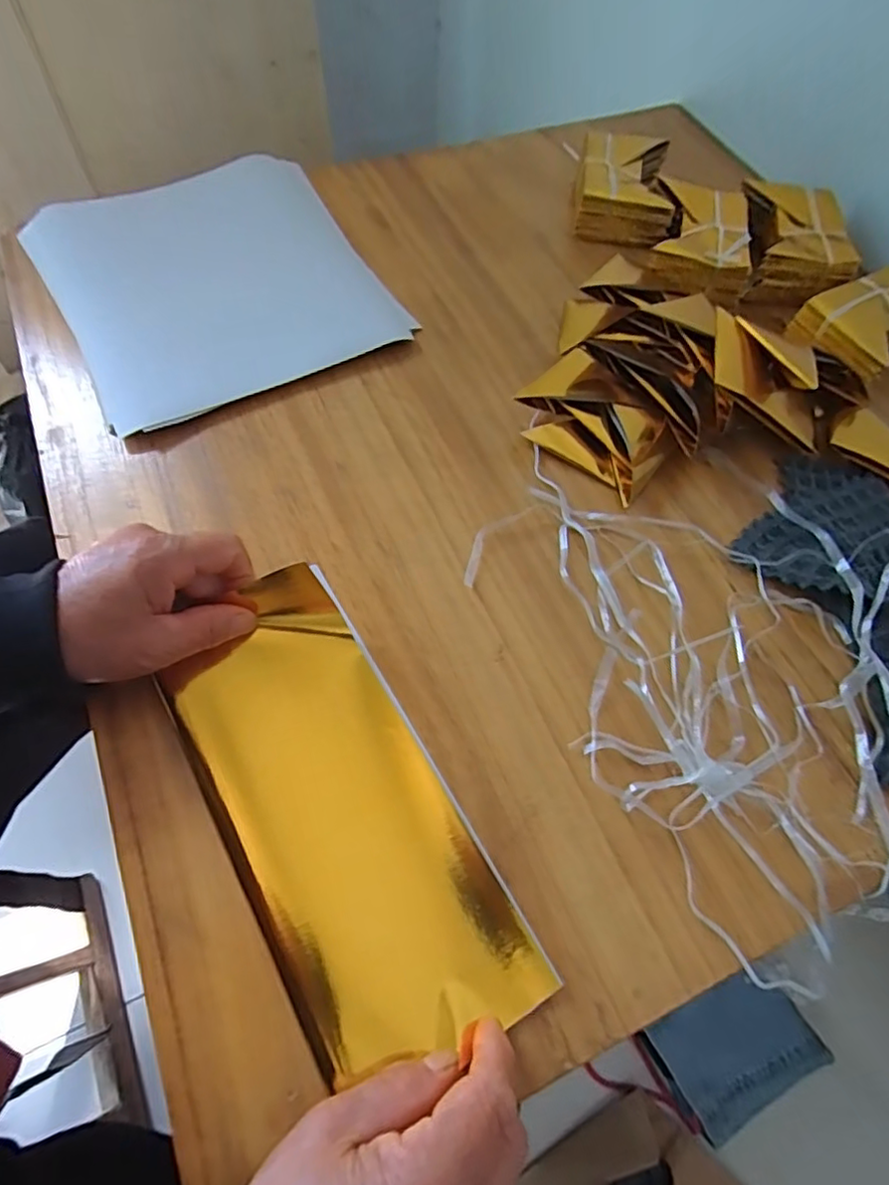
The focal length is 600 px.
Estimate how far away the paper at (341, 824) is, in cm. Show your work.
Endpoints: (254, 583), (513, 1028)
Real size ≈ 24.6 cm
Size in the image = √((513 − 254)² + (1028 − 583)²) = 515 px
Distance = focal length × real size ÷ size in the image = 600 × 24.6 ÷ 515 = 28.7 cm
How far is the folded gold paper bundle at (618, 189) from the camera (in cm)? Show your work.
Endpoints: (624, 134), (624, 246)
Real size ≈ 9.8 cm
Size in the image = 246 − 134 = 112 px
Distance = focal length × real size ÷ size in the image = 600 × 9.8 ÷ 112 = 52.5 cm
